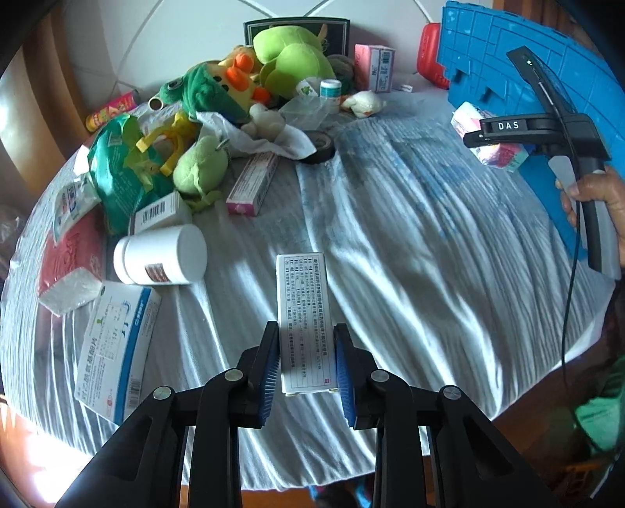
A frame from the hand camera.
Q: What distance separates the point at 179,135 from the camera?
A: Somewhere near 0.253m.
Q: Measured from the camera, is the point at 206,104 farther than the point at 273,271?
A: Yep.
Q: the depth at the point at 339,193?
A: 0.236m from the camera.
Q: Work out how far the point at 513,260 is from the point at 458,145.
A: approx 0.234m
